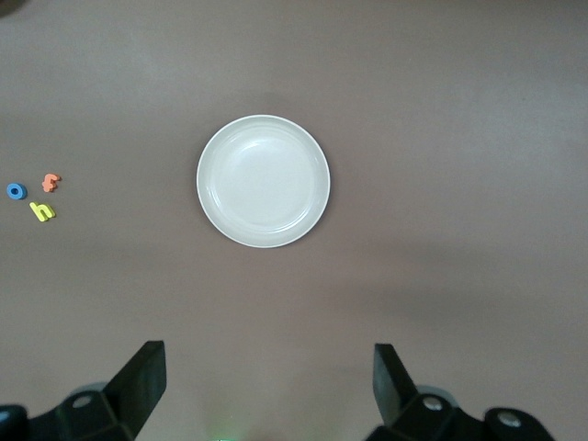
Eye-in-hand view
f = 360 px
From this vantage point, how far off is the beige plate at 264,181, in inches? 21.7 in
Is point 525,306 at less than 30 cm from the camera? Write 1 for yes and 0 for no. 0
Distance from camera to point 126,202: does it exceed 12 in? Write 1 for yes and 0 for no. 1
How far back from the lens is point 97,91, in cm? 52.8 cm
